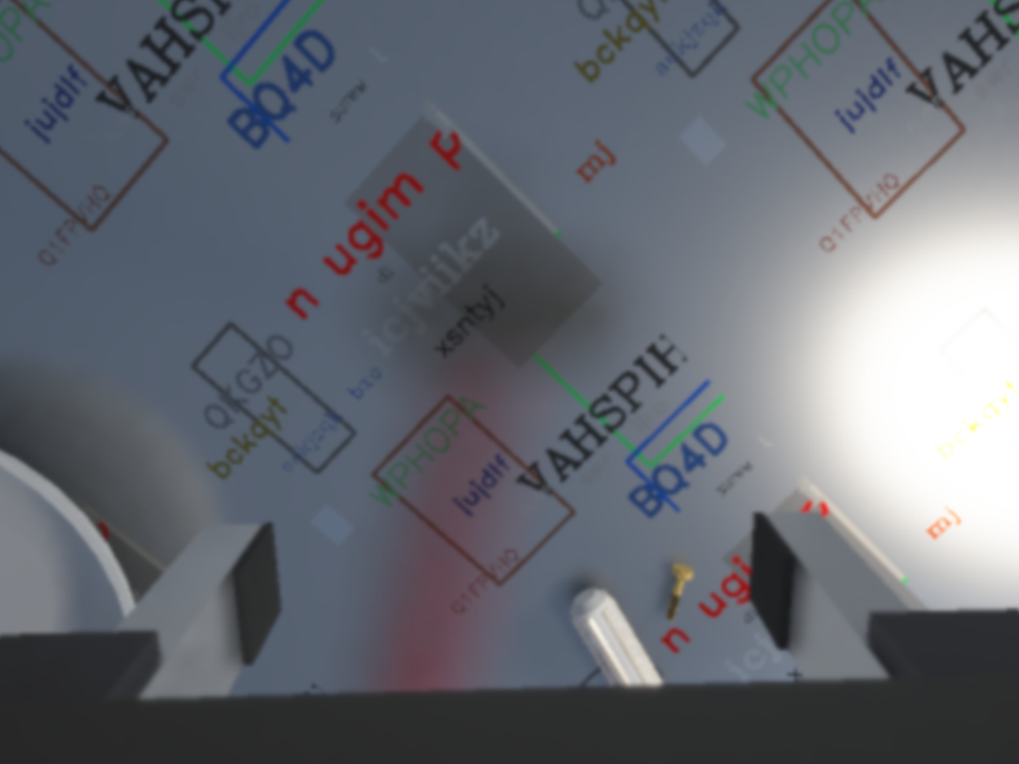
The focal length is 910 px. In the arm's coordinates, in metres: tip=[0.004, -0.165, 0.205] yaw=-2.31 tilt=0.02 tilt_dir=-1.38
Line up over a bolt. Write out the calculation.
Bolt: at (679, 576)
Spot straight below the gripper: (506, 401)
Error right in the picture ≈ 0.058 m
Error up in the picture ≈ -0.062 m
Picture right, in the arm's axes = (cos(yaw), sin(yaw)) = (cos(-2.31), sin(-2.31)) = (-0.674, -0.739)
Picture up, in the arm's axes = (-sin(yaw), cos(yaw)) = (0.739, -0.674)
Move = error right × picture right + error up × picture up = 0.058 × (-0.674, -0.739) + (-0.062) × (0.739, -0.674) = (-0.085, -0.001) m
Goal = tip + move = (0.004, -0.165) + (-0.085, -0.001) = (-0.081, -0.166) m
Distance to move = √((-0.085)² + (-0.001)²) = 0.085 m
Lined up before moving (within 0.02 m)? 0.085 ≥ 0.02, so no
